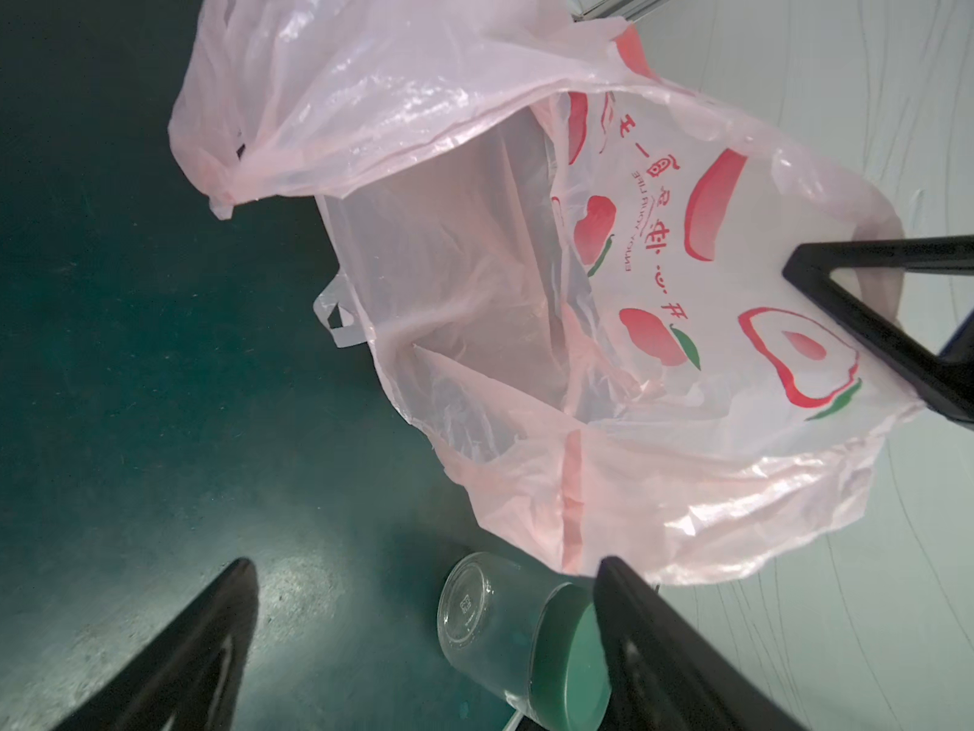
The distance from the fingertips to the green lid at x=576, y=664 is 23.0cm.
